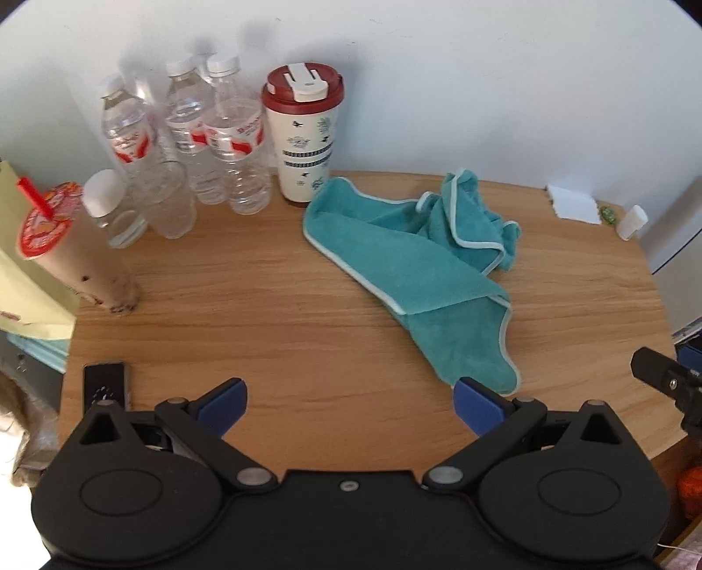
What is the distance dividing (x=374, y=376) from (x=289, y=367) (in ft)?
0.300

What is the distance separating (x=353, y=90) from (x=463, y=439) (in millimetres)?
430

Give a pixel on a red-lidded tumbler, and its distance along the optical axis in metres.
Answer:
(305, 136), 0.318 metres

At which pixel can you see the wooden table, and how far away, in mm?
(263,307), 370 mm

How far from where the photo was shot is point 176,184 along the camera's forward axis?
343 millimetres

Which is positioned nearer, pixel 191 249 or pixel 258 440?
pixel 258 440

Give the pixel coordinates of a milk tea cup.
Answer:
(70, 250)

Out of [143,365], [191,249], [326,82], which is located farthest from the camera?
[191,249]

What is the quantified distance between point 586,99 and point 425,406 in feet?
1.590

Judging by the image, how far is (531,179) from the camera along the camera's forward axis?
47.8 cm

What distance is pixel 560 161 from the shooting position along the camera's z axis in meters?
0.436

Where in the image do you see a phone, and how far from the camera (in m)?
(105, 386), 0.299 m

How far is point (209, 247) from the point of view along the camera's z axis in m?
0.398

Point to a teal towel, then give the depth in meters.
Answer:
(421, 268), 0.347 meters

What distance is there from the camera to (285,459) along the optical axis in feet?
1.000

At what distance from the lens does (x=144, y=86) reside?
0.289m

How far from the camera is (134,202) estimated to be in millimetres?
330

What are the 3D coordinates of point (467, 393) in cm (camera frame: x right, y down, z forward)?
(4.7, 3.8, 12.4)

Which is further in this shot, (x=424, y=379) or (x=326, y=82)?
(x=424, y=379)

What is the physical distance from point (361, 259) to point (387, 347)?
106mm

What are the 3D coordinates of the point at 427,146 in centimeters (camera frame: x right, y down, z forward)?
(10.9, -22.3, 43.1)

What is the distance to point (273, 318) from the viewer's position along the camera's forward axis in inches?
14.41
